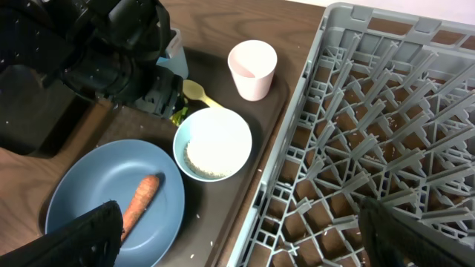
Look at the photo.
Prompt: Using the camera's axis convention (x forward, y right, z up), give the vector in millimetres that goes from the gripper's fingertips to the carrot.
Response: (270, -133, -51)

